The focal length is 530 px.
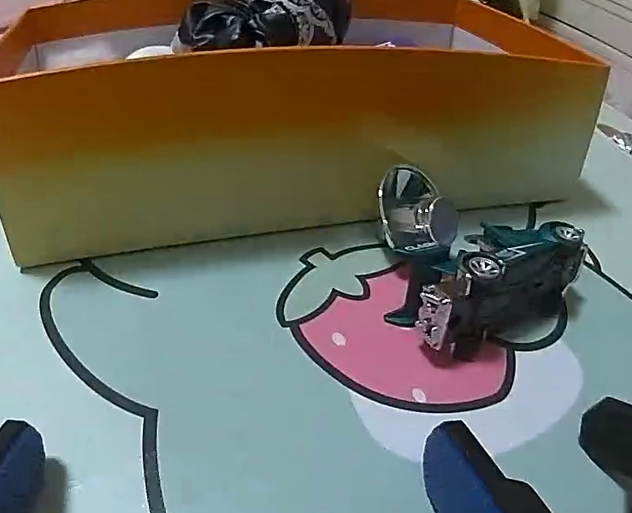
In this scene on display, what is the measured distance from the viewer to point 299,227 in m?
0.18

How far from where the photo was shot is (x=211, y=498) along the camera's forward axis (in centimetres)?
10.7

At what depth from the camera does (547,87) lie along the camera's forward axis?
6.97 inches

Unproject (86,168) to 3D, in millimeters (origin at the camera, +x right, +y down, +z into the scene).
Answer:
(-66, -27, 142)

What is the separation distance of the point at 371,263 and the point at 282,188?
0.04 meters

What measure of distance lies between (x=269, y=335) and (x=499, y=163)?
0.11 meters

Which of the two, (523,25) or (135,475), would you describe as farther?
(523,25)

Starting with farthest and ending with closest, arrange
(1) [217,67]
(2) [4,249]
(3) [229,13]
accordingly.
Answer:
(3) [229,13], (2) [4,249], (1) [217,67]

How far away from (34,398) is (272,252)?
89mm

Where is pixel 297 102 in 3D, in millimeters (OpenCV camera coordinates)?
(-5, -45, 150)

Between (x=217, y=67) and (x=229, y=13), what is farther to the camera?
(x=229, y=13)

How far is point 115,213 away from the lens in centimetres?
15.5

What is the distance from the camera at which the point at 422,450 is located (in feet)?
0.40

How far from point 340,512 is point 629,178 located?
0.815 feet

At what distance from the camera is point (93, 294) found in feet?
0.50

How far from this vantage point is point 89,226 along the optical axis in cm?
15.5

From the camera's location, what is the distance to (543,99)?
18.0 centimetres

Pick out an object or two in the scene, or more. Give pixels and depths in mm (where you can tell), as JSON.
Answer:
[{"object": "dark green toy car", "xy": [507, 286], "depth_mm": 145}, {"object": "small round mirror", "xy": [408, 212]}, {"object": "orange box", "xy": [285, 140], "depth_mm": 158}]
